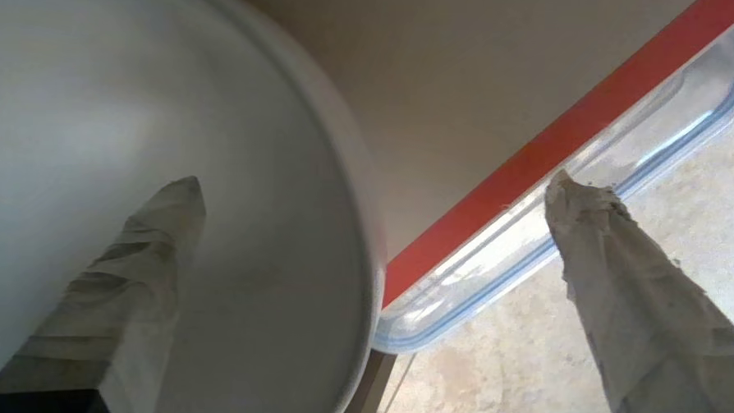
Query: So how far away from us is the bowl at (57, 130) in this picture in inches? Leave out the unit.
Result: 5.3
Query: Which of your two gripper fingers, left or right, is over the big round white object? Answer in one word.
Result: Left
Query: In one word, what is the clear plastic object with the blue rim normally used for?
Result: Storage
Query: How far away does the point at (402, 217) sit from the point where this was shot in inches? Leave out the unit.
Result: 6.2
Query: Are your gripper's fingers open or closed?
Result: Wide open
